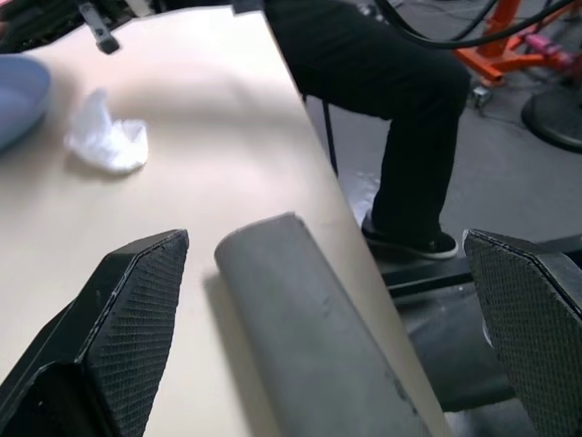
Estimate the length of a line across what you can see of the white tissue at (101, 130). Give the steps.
Actual span: about 7.0 cm
Edge pixels: (77, 113), (144, 163)
Span in the image = sqrt((144 - 77)^2 + (163 - 113)^2) = 84 px
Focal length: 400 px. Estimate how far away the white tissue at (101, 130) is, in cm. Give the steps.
Distance from the camera = focal length * actual span / span in the image = 400 * 7.0 / 84 = 33.3 cm
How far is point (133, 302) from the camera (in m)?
0.070
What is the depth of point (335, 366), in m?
0.178
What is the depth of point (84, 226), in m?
0.290
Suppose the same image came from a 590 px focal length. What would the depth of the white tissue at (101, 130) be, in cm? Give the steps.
Distance from the camera = focal length * actual span / span in the image = 590 * 7.0 / 84 = 49.2 cm
